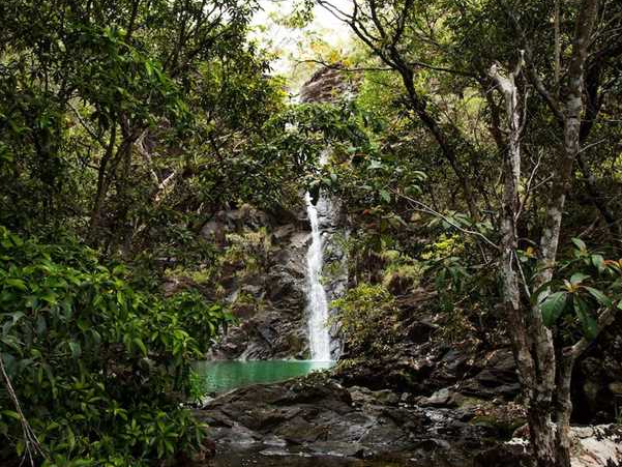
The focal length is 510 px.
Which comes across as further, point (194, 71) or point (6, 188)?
point (194, 71)

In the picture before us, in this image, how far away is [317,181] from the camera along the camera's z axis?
4.64 meters

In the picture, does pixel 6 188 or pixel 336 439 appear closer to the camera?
pixel 6 188

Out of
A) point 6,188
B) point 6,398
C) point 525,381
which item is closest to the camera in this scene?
point 6,398

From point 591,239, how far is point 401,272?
1165 cm

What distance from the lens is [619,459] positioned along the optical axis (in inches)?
165

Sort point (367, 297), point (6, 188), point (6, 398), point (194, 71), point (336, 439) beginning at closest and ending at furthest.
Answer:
point (6, 398) < point (6, 188) < point (194, 71) < point (336, 439) < point (367, 297)

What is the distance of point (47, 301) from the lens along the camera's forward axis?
9.15 feet

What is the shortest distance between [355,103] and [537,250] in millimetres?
3140

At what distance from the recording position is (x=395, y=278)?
73.2 feet

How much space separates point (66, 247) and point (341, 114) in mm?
3558

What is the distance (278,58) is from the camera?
27.8ft

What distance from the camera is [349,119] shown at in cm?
617

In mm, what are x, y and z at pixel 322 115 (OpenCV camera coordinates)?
(137, -1400, 6068)

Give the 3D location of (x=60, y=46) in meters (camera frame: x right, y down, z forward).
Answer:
(-2.44, -1.82, 5.01)

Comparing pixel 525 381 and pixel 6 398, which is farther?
pixel 525 381

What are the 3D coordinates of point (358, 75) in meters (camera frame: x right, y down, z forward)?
(1.48, -4.89, 15.81)

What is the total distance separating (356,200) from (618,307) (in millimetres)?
3023

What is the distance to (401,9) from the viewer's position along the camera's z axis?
854cm

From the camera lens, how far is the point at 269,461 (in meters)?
8.59

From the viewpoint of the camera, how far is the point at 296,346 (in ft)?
106

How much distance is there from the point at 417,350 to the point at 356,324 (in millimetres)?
2224

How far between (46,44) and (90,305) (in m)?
2.82
